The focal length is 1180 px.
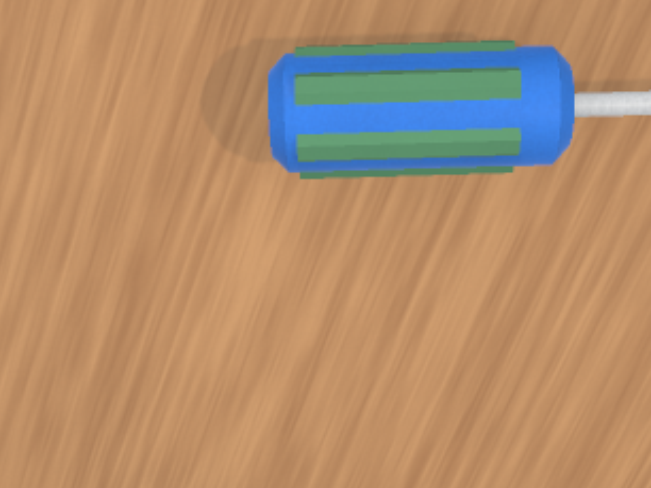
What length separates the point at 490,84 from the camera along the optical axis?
0.209 meters

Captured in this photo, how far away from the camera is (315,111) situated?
211mm

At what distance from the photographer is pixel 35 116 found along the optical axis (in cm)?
23.4

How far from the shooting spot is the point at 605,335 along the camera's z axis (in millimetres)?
249

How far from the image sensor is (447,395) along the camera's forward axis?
0.254 meters

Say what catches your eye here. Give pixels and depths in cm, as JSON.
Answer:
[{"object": "screwdriver", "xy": [454, 107], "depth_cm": 21.0}]

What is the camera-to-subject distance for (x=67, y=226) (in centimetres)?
24.2
